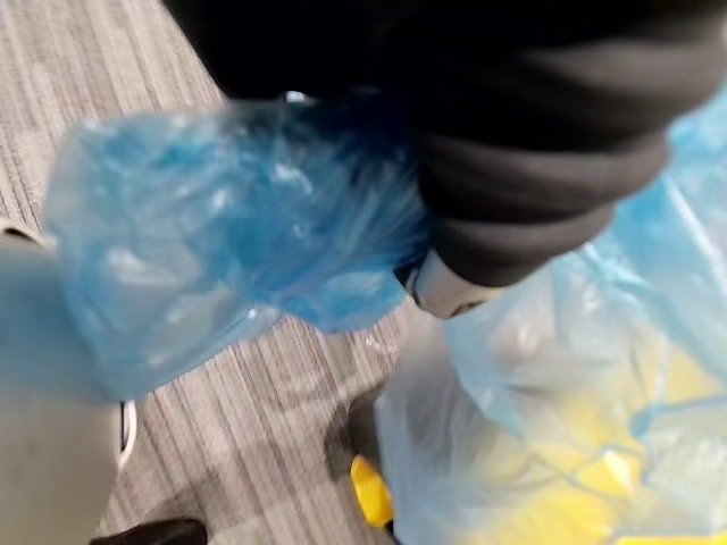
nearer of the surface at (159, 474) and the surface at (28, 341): surface at (28, 341)
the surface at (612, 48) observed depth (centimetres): 3.7
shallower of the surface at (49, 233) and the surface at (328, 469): surface at (49, 233)
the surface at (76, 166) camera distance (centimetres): 8.8
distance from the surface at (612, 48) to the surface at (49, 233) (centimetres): 12.9
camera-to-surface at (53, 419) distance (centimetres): 13.3
